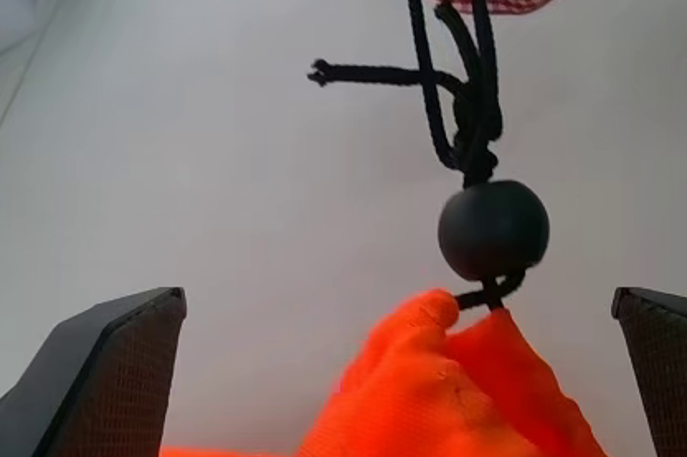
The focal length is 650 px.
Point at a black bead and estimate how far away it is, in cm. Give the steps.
Pixel: (492, 223)
Edge pixels: (439, 244), (546, 215)
Size in the image = √((546 − 439)² + (244 − 215)²) = 111 px
True size ≈ 1.7 cm
Distance = focal length × true size ÷ size in the image = 650 × 1.7 ÷ 111 = 10.0 cm
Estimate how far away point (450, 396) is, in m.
0.095
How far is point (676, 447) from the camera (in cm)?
8.5
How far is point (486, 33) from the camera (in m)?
0.118
